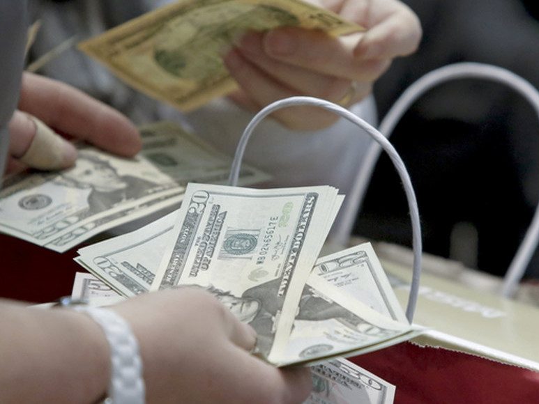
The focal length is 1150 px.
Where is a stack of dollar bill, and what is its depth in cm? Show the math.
Location: (261, 271)
Opposite edges: (82, 249), (416, 329)
Apparent size = √((416 − 82)² + (329 − 249)²) = 343 px
Physical size ≈ 16.5 cm
Depth = focal length × physical size ÷ apparent size = 1150 × 16.5 ÷ 343 = 55.3 cm
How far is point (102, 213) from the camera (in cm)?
66.1
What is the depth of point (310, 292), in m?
0.542
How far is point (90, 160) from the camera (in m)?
0.712
